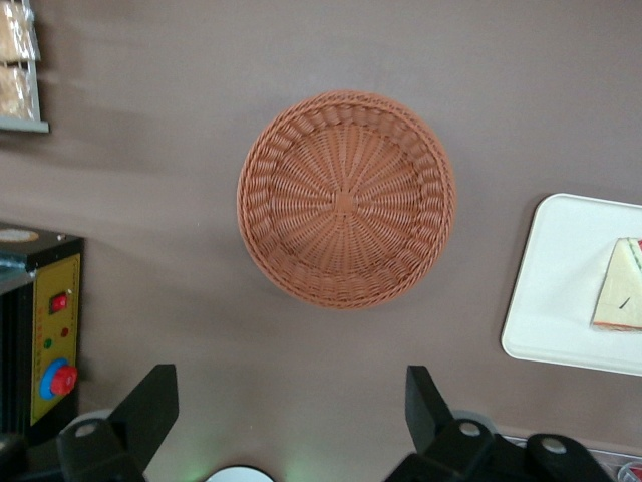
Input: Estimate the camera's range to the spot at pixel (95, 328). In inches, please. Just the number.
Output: 24.4
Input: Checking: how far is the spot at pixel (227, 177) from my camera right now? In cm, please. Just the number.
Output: 56.7
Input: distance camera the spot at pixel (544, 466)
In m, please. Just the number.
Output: 0.089
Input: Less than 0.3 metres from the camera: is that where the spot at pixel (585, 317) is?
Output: Nope
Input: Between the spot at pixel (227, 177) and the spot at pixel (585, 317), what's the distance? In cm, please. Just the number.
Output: 59.2
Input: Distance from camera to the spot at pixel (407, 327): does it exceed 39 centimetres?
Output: Yep
